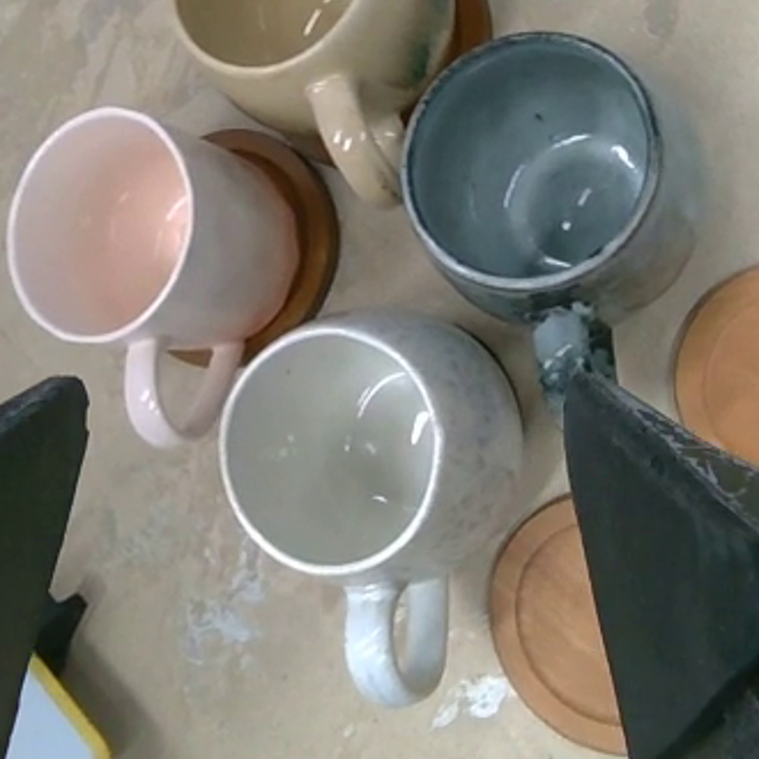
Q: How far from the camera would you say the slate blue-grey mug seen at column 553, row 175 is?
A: 13.5 in
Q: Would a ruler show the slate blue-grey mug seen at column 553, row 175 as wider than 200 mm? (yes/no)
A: No
